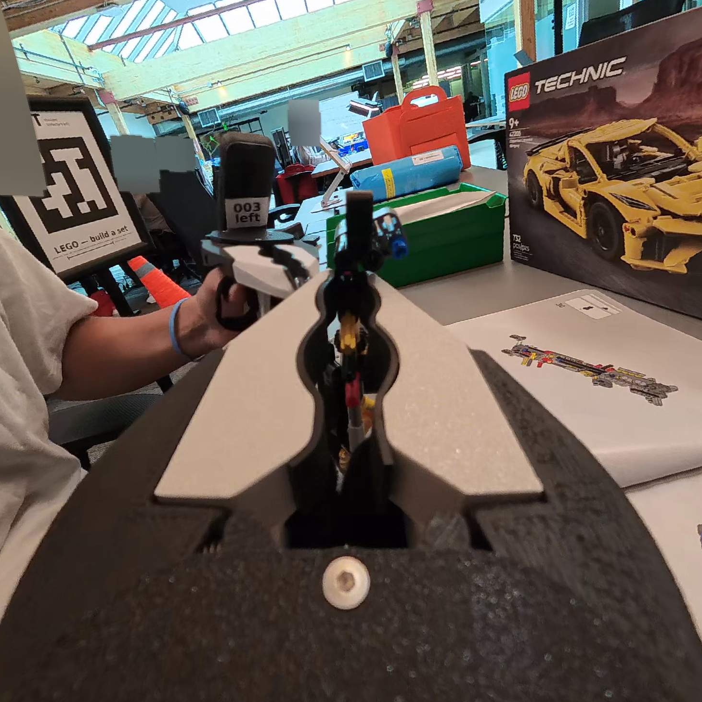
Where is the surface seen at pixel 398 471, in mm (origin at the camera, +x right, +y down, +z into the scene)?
(8, 21, 72)

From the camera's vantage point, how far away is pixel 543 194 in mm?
489

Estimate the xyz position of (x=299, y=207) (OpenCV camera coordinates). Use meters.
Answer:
(-0.237, -0.666, 1.722)

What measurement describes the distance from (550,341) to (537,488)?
37.6 cm

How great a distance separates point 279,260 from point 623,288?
1.281 ft

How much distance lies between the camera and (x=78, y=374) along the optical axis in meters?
0.468

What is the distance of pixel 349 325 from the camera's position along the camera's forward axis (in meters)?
0.133

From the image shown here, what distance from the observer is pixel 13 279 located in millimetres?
387

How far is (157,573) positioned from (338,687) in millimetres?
27

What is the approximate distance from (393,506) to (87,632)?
0.177 meters

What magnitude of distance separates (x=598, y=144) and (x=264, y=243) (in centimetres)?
37.0

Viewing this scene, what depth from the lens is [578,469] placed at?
0.228 feet

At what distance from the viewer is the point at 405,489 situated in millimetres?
73

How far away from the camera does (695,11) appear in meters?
0.279

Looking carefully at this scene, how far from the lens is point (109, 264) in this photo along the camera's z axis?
76.4 centimetres

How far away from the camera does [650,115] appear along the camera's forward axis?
0.337 metres

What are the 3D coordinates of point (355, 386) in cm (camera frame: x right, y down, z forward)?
(0.1, 1.1, 13.7)
